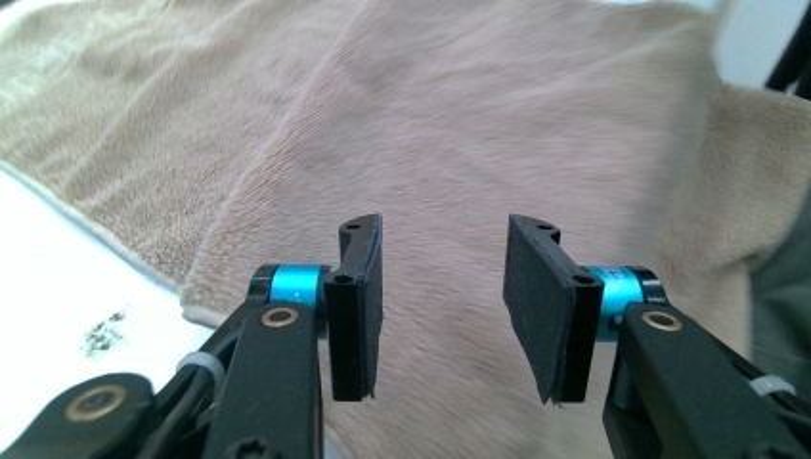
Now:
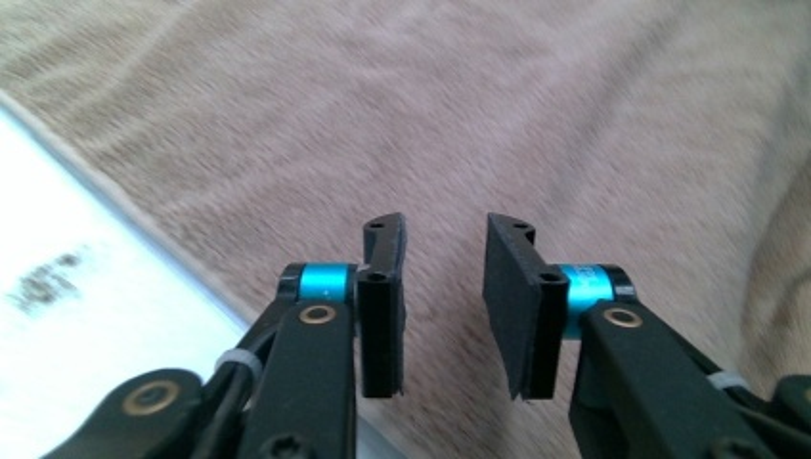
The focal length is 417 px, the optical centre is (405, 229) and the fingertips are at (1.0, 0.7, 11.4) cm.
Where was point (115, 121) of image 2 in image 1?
[102, 182]
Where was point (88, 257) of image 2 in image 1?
[130, 312]
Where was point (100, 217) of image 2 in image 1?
[126, 272]
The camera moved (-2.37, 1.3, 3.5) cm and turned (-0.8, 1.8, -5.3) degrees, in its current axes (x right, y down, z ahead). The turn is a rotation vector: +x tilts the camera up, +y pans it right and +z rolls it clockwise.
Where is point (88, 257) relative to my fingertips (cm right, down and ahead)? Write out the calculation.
Match in image 1: (130, 312)
Lens distortion: small
Without the rotation = (130, 312) rotated by (0.8, -1.8, 5.3) degrees = (105, 281)
Shift in y = 281 - 257 = 24 px
Pixels from centre = 281 - 229 = 52 px
Depth = (focal length * move down - pixels from centre * move ahead) / shift = (417 * 1.3 - 52 * 3.5) / 24 = (542.1 - 182) / 24 = 360.1 / 24 = 15.0 cm
Right of the camera = (x - centre x) * depth / focal length = (88 - 405) * 15.0 / 417 = -11.4 cm
Down from the camera = (y - centre y) * depth / focal length = (257 - 229) * 15.0 / 417 = 1.0 cm
From the fingertips = (right, down, depth) - fingertips = (-11.4, 1.0, 15.0) - (1.0, 0.7, 11.4) = (-12.4, 0.3, 3.6) cm
Between the fingers? no
